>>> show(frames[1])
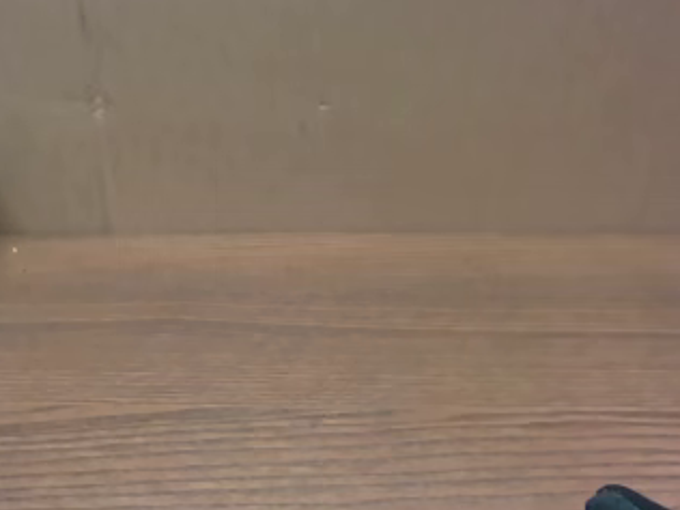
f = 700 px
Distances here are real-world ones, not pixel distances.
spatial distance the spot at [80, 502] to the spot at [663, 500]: 280 mm
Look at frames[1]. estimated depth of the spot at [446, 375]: 437 mm
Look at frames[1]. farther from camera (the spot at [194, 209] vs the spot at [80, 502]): the spot at [194, 209]
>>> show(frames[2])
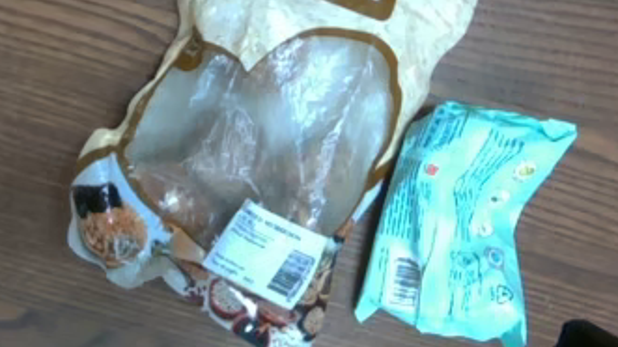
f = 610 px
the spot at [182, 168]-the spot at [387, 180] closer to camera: the spot at [182, 168]
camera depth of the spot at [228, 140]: 270 mm
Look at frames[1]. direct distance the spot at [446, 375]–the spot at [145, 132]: 327 mm
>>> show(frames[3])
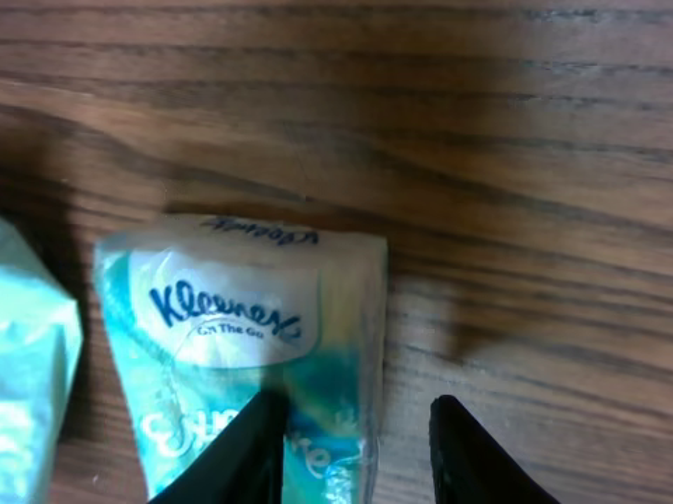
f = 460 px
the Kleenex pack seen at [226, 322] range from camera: 85 mm
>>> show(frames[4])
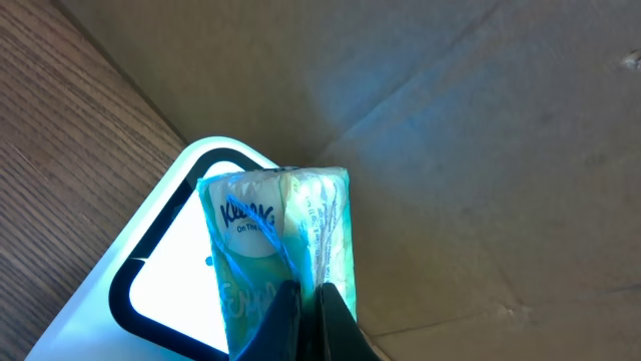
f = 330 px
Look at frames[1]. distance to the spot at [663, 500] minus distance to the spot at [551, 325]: -144 mm
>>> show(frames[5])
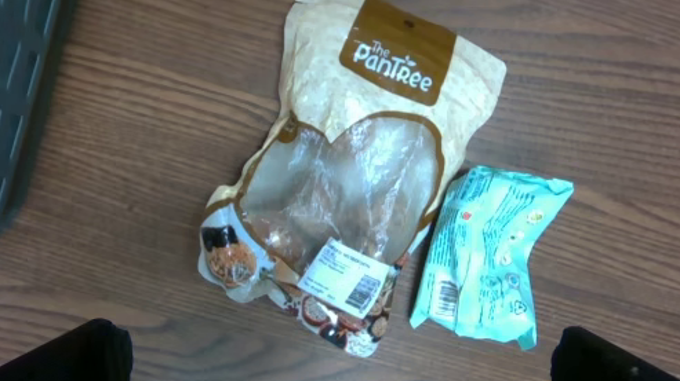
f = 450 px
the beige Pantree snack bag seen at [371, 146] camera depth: 280 mm
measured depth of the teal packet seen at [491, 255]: 291 mm
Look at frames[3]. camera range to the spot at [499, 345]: 101 mm
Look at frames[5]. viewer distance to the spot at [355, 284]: 279 mm
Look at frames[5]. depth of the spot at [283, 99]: 288 mm
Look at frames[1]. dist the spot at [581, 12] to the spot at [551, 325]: 244 mm
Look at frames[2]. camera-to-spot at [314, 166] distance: 285 mm
